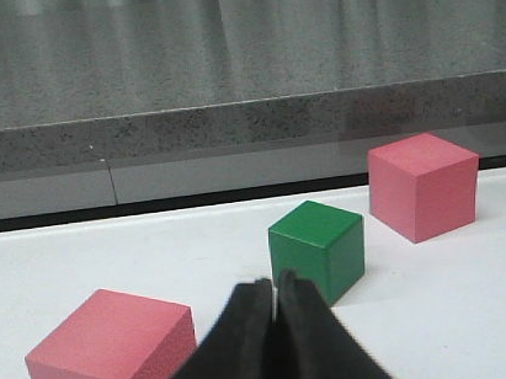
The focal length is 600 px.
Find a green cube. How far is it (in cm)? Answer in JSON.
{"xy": [317, 241], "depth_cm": 39.6}
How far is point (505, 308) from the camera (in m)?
0.394
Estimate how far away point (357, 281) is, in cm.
43.3
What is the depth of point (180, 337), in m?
0.320
